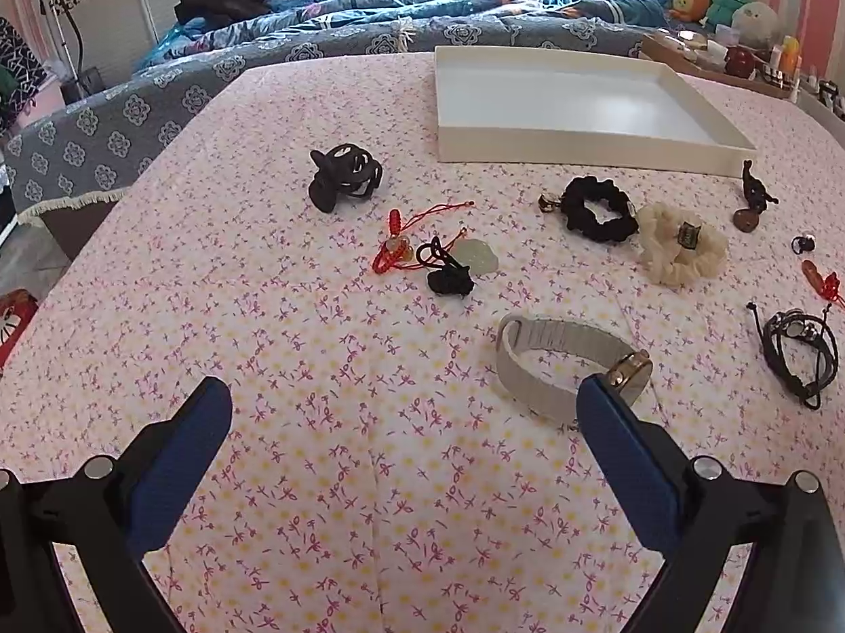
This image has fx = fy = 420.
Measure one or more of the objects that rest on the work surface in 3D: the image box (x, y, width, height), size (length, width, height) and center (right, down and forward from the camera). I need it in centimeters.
- black hair claw clip: [416, 237, 59, 59], [5.1, 2.1, 1.9], [1.0, -3.2, 25.1] cm

